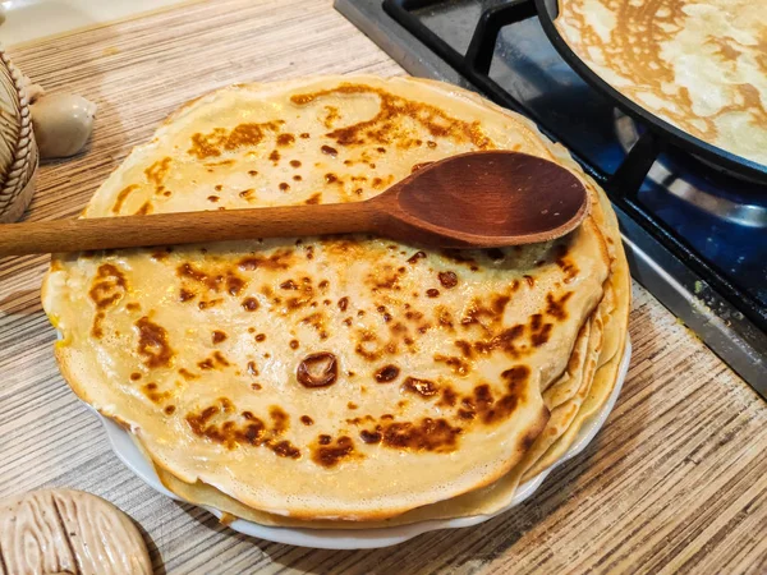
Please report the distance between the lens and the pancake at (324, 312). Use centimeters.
39.5
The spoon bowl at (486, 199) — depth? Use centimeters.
41.7
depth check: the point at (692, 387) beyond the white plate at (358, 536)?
yes
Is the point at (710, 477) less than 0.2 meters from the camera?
no
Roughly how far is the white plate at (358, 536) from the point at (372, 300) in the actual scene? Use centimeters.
10.1
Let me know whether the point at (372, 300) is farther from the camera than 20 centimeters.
yes
